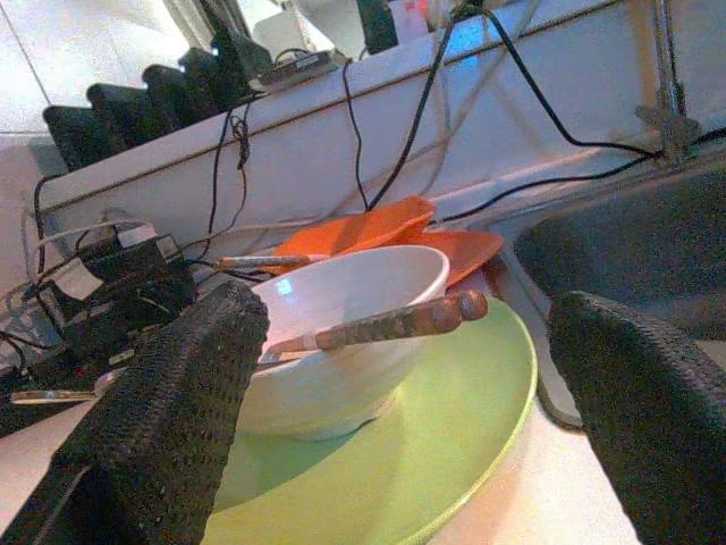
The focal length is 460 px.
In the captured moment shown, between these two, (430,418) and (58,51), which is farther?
(58,51)

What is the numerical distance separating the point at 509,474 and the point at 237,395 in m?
0.14

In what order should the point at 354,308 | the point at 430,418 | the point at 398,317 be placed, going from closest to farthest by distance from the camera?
the point at 398,317 < the point at 430,418 < the point at 354,308

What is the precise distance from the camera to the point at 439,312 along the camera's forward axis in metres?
0.10

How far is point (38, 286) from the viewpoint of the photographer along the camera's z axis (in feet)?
1.90

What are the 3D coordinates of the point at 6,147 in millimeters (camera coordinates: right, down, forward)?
(-549, -192, 691)

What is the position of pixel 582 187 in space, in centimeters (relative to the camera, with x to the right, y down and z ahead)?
(26.5, -10.5, 56.3)

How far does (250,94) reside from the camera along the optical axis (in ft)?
1.99

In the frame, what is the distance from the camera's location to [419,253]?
261 millimetres

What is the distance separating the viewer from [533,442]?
19.2 centimetres

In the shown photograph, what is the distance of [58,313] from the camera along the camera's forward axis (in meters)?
0.63

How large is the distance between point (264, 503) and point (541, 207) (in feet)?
1.52

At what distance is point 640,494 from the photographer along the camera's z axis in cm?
7.0

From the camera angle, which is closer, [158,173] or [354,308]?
[354,308]

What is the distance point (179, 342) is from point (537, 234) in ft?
1.61

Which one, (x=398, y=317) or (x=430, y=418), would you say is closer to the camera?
(x=398, y=317)

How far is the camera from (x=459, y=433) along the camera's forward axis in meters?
0.20

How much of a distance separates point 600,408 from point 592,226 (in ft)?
1.62

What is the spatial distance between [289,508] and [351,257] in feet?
0.53

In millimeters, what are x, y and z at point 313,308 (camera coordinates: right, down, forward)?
(-36, 23, 303)

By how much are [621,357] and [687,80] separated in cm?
63.7

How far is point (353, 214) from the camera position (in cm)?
62.8

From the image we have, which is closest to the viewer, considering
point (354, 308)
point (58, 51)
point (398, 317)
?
point (398, 317)
